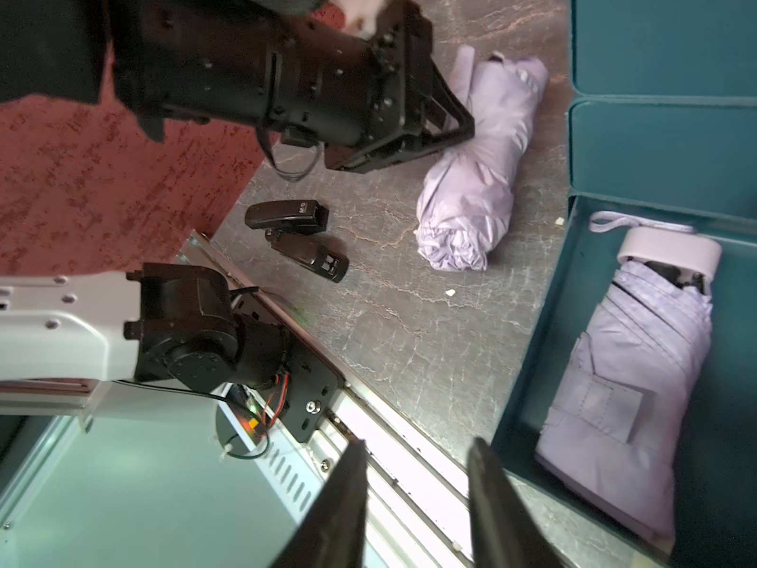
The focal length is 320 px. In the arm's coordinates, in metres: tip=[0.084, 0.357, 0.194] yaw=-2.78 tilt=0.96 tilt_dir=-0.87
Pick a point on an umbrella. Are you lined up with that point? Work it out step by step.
Umbrella: pixel (467, 195)
Going straight down, the gripper lands at: (512, 443)
Gap right in the picture ≈ -0.004 m
Gap up in the picture ≈ 0.161 m
Picture right, in the arm's axes = (cos(yaw), sin(yaw)) = (cos(-2.78), sin(-2.78)) = (-0.935, -0.354)
Picture up, in the arm's axes = (-sin(yaw), cos(yaw)) = (0.354, -0.935)
Move = gap right × picture right + gap up × picture up = -0.004 × (-0.935, -0.354) + 0.161 × (0.354, -0.935) = (0.061, -0.149) m
Goal = tip + move = (0.084, 0.357) + (0.061, -0.149) = (0.145, 0.208) m
Length of the move = √(0.061² + (-0.149)²) = 0.161 m
Lined up (within 0.02 m)? 0.161 ≥ 0.02, so no
